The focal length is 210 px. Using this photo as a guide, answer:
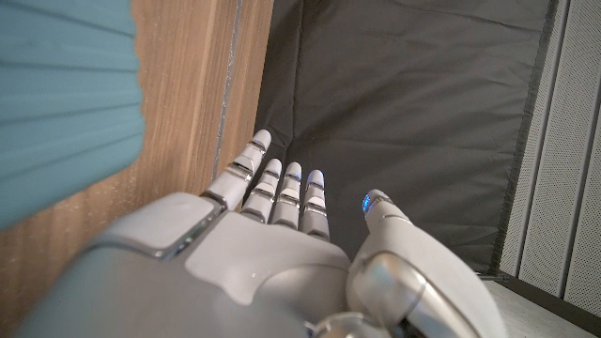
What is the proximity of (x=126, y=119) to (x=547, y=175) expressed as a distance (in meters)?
1.651

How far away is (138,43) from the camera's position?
130 mm

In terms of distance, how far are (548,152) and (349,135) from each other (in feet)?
3.996

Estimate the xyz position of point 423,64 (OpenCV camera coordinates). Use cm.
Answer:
(34.9, -30.4, 61.3)

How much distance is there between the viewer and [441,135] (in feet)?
2.104

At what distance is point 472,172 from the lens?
26.11 inches

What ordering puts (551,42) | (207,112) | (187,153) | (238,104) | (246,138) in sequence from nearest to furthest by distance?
(187,153)
(207,112)
(238,104)
(246,138)
(551,42)

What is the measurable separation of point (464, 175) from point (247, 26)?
71.6cm

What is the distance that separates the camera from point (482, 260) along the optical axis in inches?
27.40

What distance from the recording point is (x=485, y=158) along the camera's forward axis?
663mm

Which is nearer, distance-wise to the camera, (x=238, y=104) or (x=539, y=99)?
(x=238, y=104)

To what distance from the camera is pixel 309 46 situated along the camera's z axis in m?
0.577

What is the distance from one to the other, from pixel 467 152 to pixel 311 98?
51.4 cm

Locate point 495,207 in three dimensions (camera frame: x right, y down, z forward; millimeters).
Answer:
(625, 93, 682)

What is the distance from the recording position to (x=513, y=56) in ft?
2.086

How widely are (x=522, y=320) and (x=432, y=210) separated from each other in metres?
0.720

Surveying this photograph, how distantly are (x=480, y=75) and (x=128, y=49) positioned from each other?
0.854 meters

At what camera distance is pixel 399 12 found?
0.591 m

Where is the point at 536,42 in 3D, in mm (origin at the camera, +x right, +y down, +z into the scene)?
(710, -377, 638)

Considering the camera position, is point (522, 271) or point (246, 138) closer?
point (246, 138)

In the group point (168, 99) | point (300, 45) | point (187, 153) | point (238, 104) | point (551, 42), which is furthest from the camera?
point (551, 42)

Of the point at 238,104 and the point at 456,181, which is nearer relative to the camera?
the point at 238,104

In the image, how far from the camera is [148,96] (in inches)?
5.80
